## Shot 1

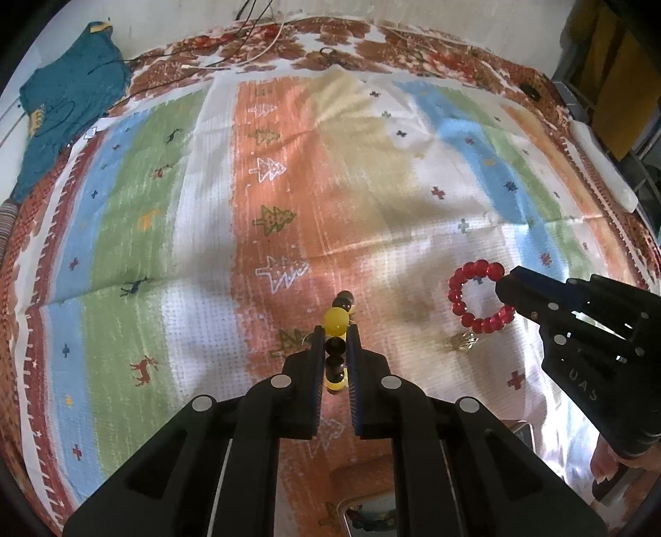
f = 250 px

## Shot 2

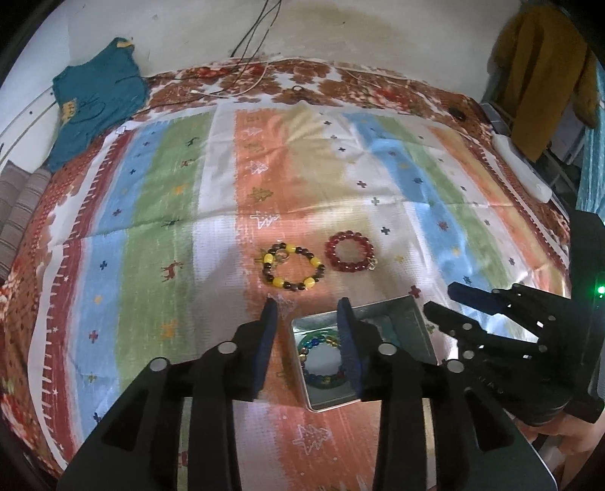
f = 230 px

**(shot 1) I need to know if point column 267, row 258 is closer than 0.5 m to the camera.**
Yes.

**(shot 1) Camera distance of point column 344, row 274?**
0.212 m.

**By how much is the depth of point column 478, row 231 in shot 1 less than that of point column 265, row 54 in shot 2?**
0.436 m.

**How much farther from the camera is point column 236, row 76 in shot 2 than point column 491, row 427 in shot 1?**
0.584 m.

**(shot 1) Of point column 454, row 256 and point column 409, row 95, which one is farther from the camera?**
Point column 409, row 95.

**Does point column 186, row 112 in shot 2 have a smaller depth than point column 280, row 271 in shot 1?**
No.

